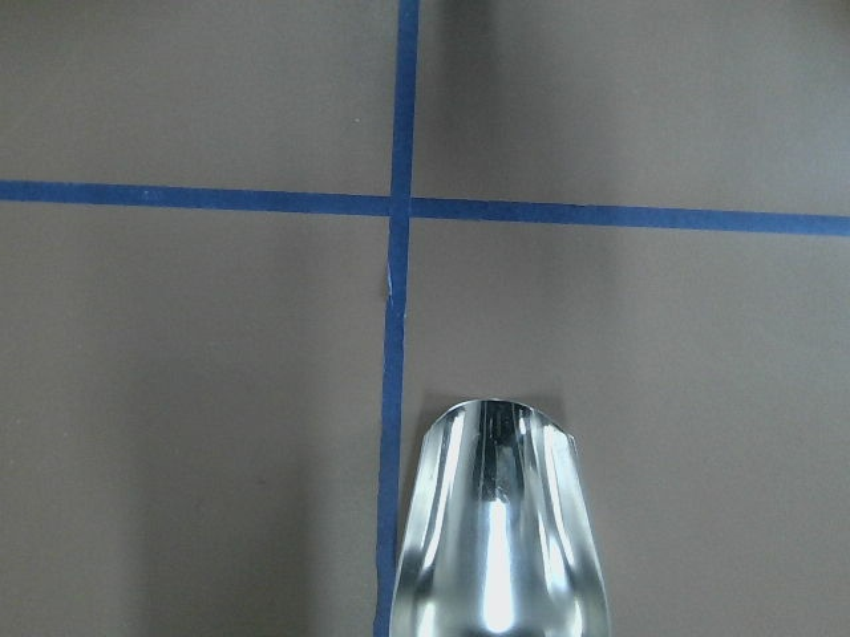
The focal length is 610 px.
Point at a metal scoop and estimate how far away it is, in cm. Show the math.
Position in the image: (500, 560)
Edge pixels: (408, 518), (587, 518)
Span in the image = 587 - 408 = 179 px
Physical span ≈ 8.9 cm
Distance = focal length × physical span / span in the image = 610 × 8.9 / 179 = 30.3 cm
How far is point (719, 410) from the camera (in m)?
0.322
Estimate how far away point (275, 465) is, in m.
0.310
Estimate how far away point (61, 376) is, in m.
0.303
